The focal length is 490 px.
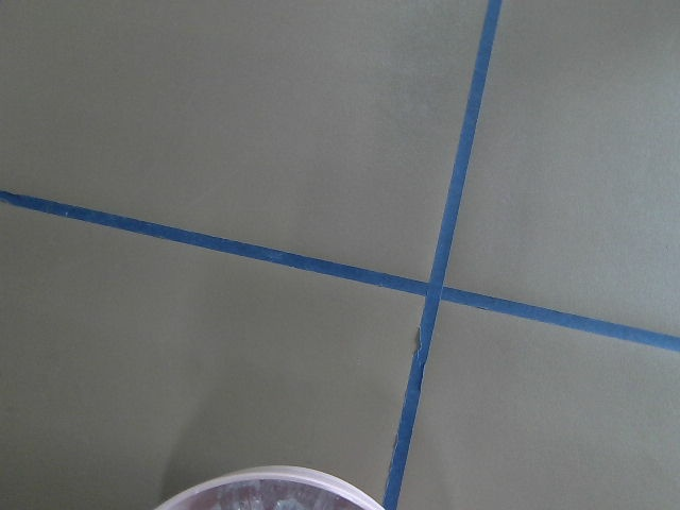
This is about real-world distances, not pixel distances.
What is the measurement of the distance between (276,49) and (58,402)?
317 mm

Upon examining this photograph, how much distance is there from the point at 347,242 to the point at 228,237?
0.297 feet

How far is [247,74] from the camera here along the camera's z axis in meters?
0.39

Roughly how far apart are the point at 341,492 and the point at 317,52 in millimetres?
312

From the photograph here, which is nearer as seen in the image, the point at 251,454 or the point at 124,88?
the point at 251,454

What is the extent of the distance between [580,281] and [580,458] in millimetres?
125

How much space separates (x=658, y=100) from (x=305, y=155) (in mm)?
269

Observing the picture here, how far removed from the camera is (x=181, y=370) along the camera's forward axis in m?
0.36

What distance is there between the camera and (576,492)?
34.2 cm

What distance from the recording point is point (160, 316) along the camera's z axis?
1.212 ft

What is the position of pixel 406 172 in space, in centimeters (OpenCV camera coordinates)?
(4.9, -6.1, 37.2)

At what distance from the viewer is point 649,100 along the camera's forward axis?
368 millimetres

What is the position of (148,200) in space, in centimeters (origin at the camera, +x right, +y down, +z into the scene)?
(-14.9, -4.1, 38.0)

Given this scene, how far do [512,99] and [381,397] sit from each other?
0.24 meters

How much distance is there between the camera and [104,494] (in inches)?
14.05

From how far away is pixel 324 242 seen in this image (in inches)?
14.54

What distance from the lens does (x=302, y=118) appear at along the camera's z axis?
38.1 centimetres

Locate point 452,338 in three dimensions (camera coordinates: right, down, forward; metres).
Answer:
(0.081, 0.062, 0.357)

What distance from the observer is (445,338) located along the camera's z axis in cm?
35.7

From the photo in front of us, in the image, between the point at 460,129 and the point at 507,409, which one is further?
the point at 460,129
